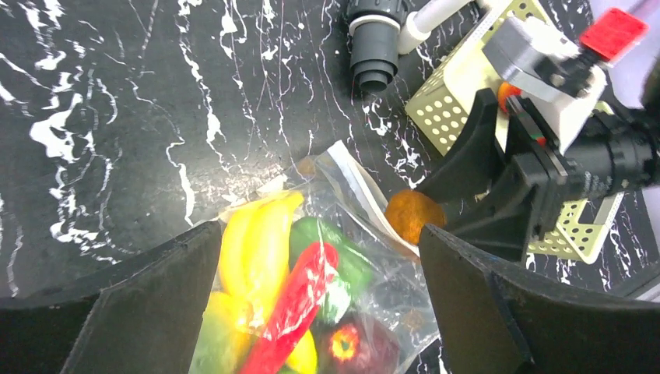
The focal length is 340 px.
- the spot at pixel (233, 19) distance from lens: 0.343 m
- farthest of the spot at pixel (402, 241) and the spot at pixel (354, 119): the spot at pixel (354, 119)
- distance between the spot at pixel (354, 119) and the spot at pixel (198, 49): 0.178 m
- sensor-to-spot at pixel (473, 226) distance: 0.240 m
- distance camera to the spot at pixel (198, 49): 0.325 m
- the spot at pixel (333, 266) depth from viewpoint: 0.268 m
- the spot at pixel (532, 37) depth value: 0.171 m
